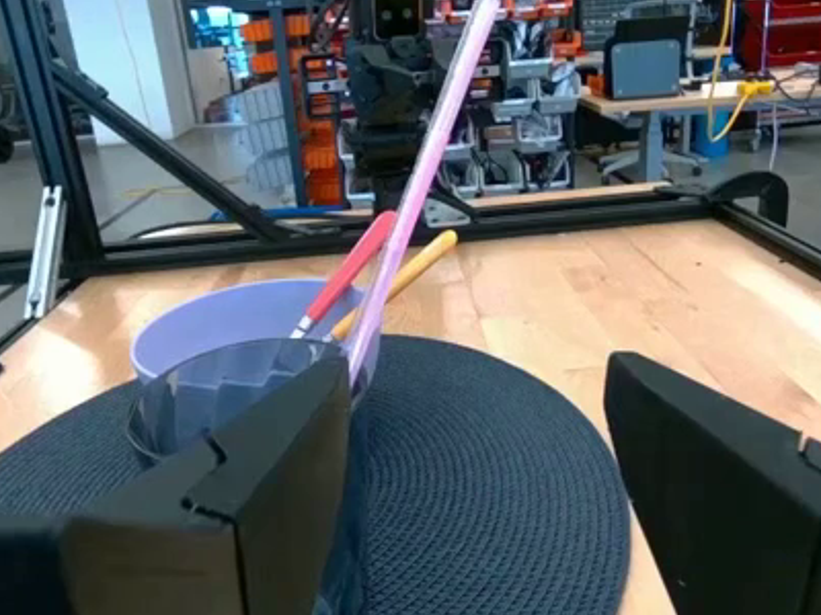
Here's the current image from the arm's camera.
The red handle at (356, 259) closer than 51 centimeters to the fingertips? yes
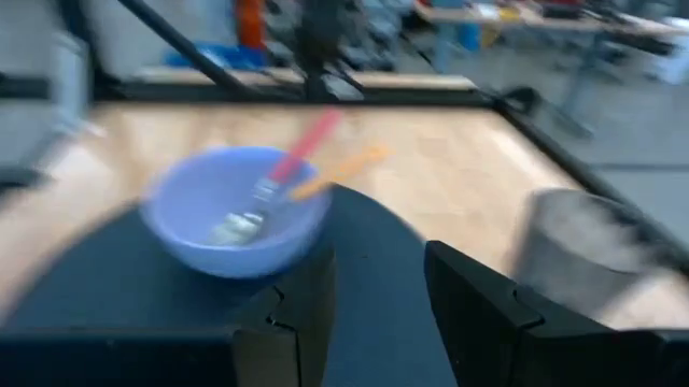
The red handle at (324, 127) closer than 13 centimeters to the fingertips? no
